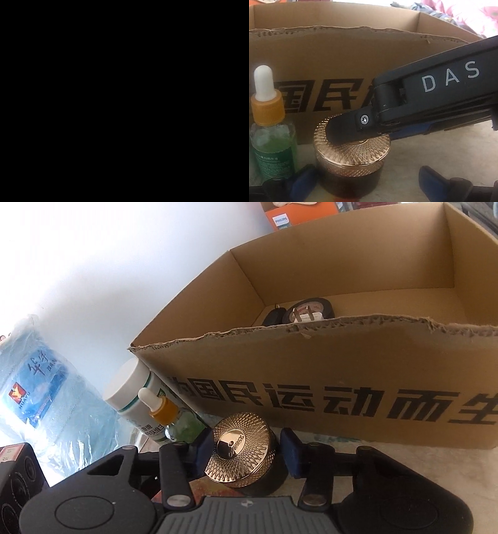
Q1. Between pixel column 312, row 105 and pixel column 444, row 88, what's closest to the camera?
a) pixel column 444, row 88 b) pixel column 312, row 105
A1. a) pixel column 444, row 88

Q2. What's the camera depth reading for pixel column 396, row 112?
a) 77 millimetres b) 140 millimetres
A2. a) 77 millimetres

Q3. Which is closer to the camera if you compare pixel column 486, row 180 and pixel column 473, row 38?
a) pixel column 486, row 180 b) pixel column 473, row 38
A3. a) pixel column 486, row 180

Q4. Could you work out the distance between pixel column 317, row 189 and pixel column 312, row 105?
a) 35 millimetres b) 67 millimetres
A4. b) 67 millimetres

